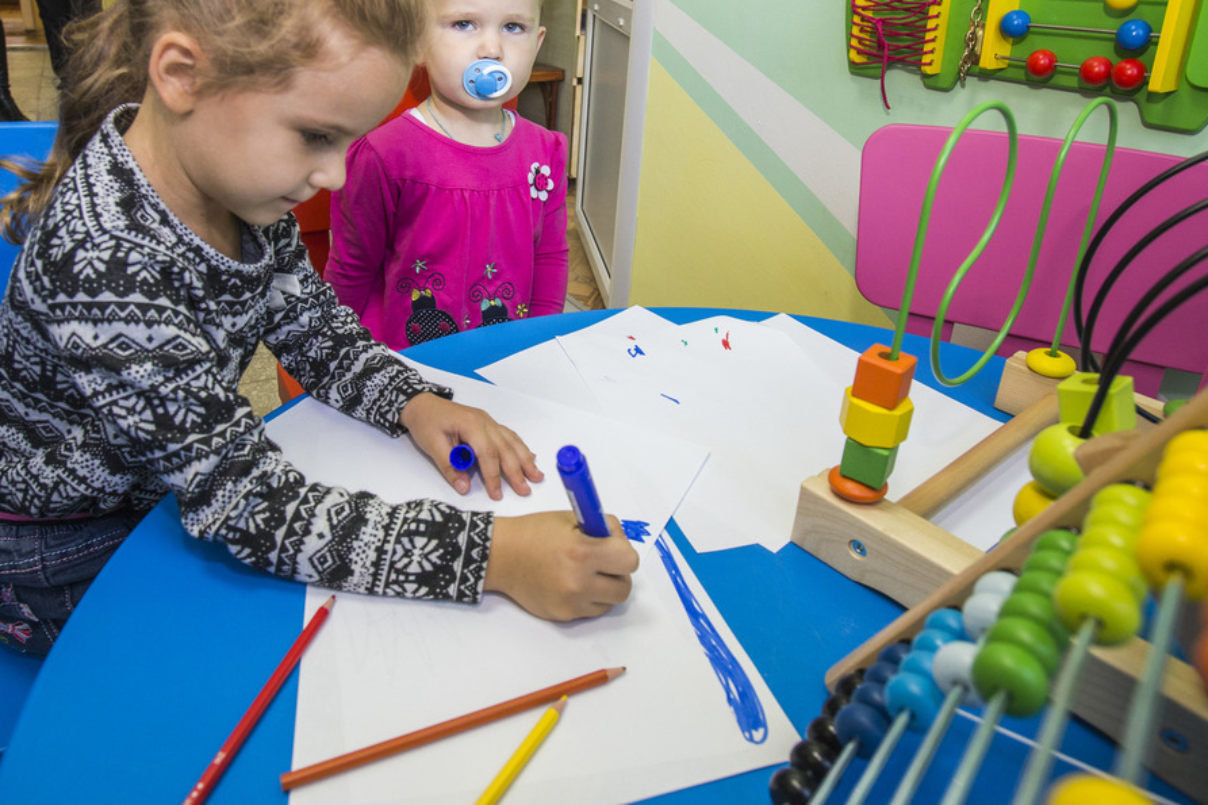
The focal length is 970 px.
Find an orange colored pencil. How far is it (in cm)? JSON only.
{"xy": [445, 728], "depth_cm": 38.2}
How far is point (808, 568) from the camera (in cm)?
48.9
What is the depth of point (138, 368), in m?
0.475
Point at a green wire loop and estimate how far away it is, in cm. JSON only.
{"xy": [990, 232], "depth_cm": 46.6}
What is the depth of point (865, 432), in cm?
47.3
